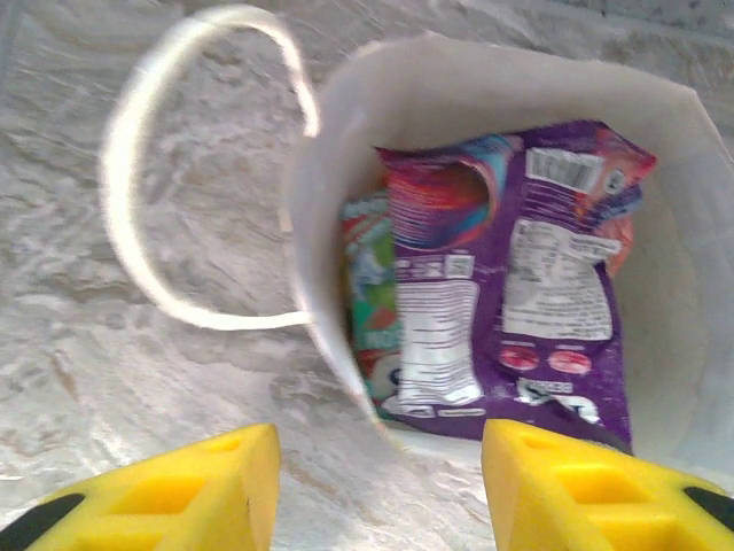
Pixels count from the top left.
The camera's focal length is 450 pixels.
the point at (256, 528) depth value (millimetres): 77
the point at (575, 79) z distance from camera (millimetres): 199
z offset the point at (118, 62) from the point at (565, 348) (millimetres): 220
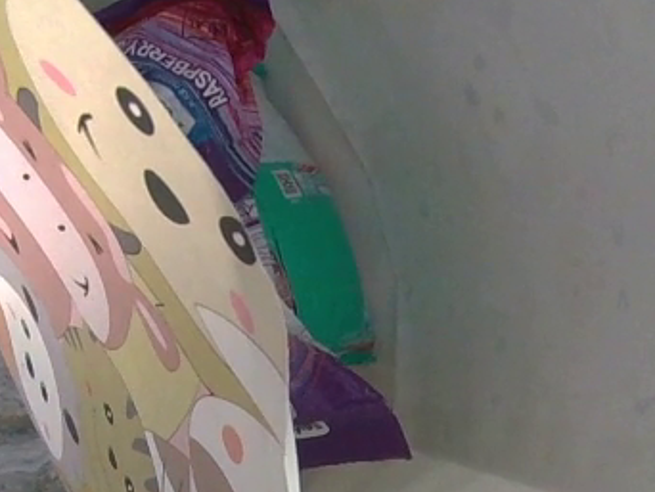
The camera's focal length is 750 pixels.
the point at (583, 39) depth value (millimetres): 201
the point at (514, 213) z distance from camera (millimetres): 237
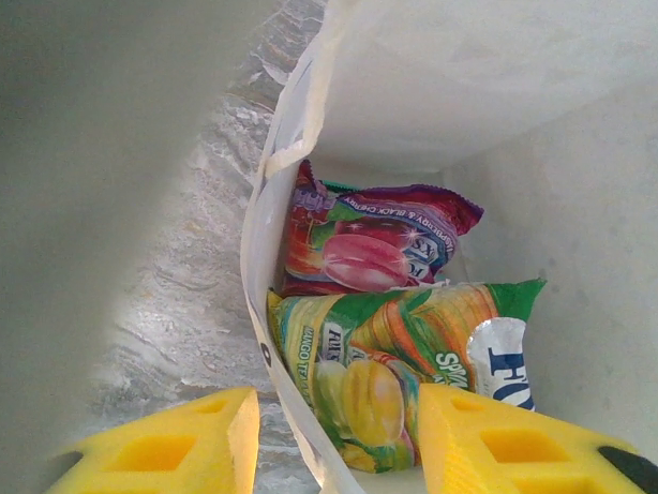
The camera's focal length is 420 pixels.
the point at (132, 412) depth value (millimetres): 316
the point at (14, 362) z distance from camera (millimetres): 299
